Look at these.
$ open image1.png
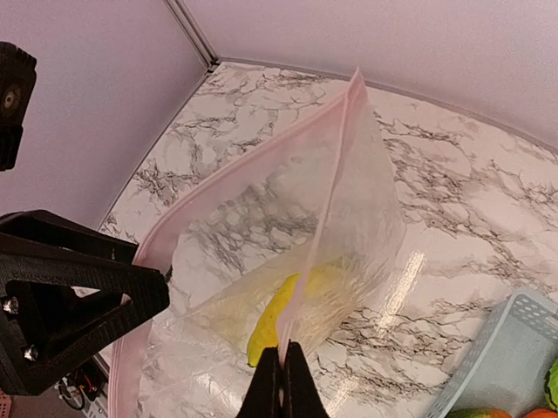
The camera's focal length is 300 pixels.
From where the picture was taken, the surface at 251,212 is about 483 millimetres away.
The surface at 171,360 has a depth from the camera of 411 millimetres.
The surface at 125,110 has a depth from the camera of 620 millimetres.
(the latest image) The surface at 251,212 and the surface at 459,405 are 421 millimetres apart.
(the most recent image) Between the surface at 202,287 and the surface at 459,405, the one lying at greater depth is the surface at 202,287.
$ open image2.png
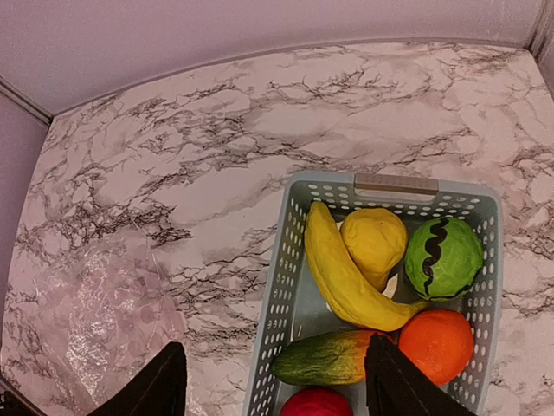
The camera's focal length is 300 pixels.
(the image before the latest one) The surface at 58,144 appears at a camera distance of 512 millimetres.
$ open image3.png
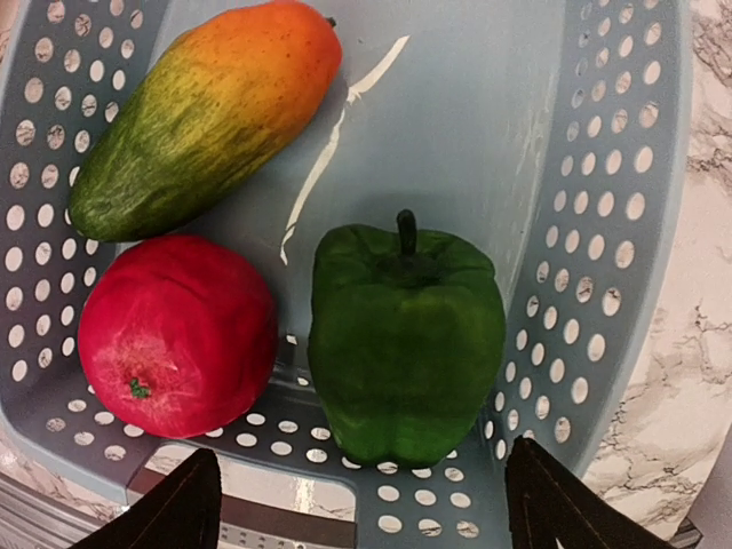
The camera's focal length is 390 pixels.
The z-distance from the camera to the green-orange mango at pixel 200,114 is 105 millimetres.
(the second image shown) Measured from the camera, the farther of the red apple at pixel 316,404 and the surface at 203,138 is the surface at 203,138.
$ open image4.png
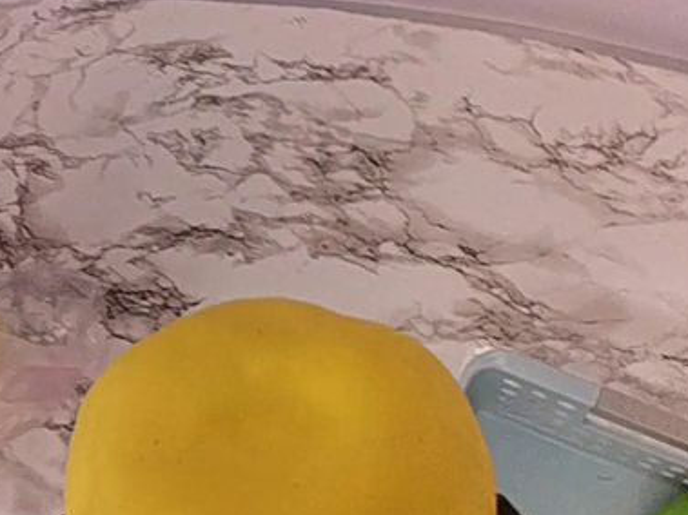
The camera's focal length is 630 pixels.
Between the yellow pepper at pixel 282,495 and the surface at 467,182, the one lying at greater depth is the surface at 467,182.
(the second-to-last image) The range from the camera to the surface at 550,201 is 150 millimetres.
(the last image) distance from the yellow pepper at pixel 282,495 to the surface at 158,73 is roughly 515 millimetres
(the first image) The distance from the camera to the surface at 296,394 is 65 millimetres.
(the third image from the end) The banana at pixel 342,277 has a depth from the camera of 253 millimetres.
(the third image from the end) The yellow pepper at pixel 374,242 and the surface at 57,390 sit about 585 millimetres from each other.
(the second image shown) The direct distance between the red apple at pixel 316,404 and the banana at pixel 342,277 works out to 122 millimetres.
